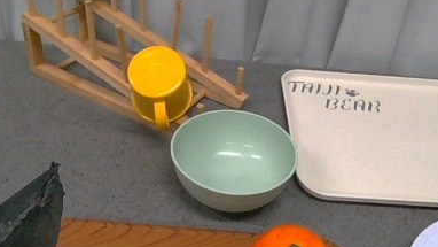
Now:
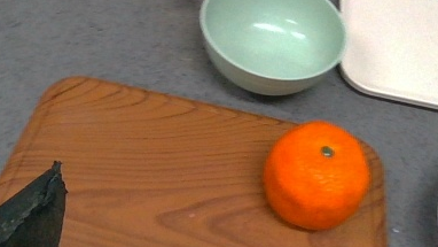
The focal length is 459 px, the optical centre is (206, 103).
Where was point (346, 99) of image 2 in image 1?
[308, 206]
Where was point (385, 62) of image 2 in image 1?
[336, 170]
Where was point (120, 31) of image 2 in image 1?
[100, 174]
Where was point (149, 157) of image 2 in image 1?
out of view
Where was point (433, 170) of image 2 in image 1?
out of view
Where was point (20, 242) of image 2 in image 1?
on the gripper
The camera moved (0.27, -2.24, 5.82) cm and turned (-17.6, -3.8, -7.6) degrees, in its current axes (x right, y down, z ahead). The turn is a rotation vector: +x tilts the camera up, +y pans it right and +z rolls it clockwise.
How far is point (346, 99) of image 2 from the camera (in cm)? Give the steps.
In image 1: (308, 206)
Lens distortion: small
Without the rotation = (308, 206) rotated by (17.6, 3.8, 7.6) degrees = (332, 79)
Disparity in y = 79 - 99 = -20 px
Pixels from centre = 79 - 103 = -24 px
Depth = (focal length * move down - pixels from centre * move ahead) / disparity = (459 * (-2.24) - (-24) * 5.82) / (-20) = (-1028.16 - (-139.68)) / (-20) = -888.48 / (-20) = 44.4 cm
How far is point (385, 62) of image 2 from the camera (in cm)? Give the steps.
In image 1: (336, 170)
Lens distortion: small
Without the rotation = (336, 170) rotated by (17.6, 3.8, 7.6) degrees = (368, 47)
Disparity in x = 368 - 385 = -17 px
Pixels from centre = 368 - 206 = 162 px
Depth = (focal length * move right - pixels from centre * move ahead) / disparity = (459 * 0.27 - 162 * 5.82) / (-17) = (123.93 - 942.84) / (-17) = -818.91 / (-17) = 48.2 cm
